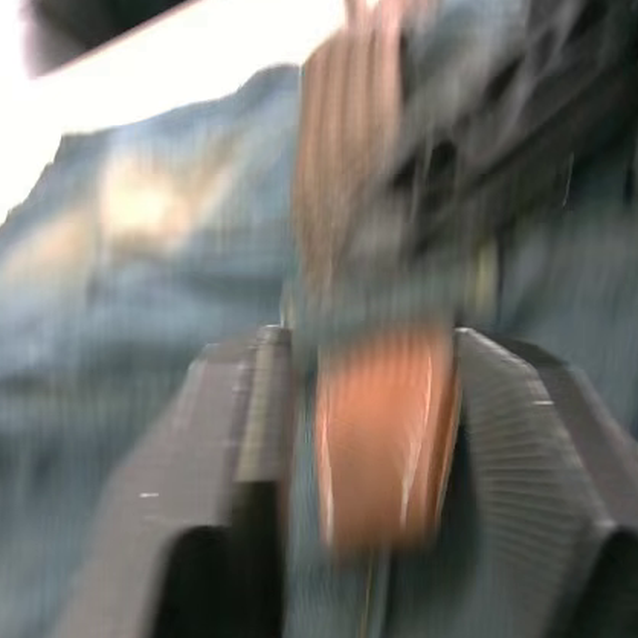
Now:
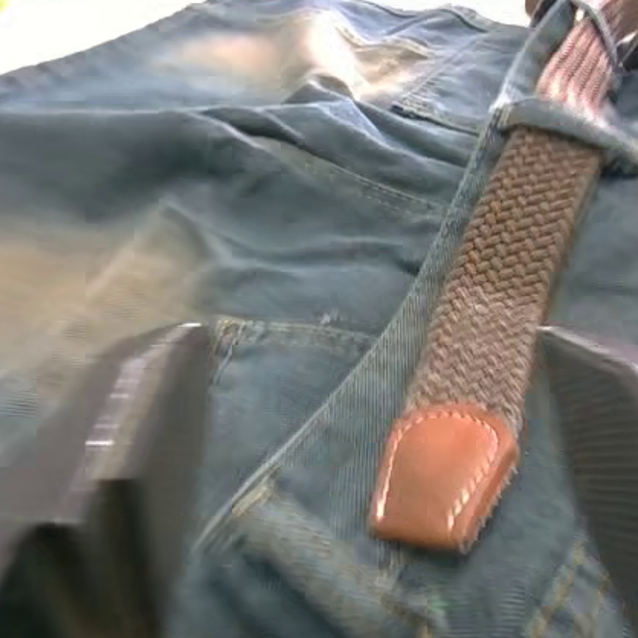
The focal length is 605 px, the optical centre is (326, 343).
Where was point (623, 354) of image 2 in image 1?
on the gripper
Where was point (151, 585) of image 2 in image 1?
on the gripper
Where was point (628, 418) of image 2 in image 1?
on the gripper
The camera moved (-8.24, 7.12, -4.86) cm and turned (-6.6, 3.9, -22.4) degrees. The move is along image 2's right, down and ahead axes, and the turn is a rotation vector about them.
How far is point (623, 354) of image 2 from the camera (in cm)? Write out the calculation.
Same point in image 1: it moves with the camera, so can't triangulate
Estimated depth ≈ 8.0 cm
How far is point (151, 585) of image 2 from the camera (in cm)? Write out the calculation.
Same point in image 1: it moves with the camera, so can't triangulate
Estimated depth ≈ 6.9 cm
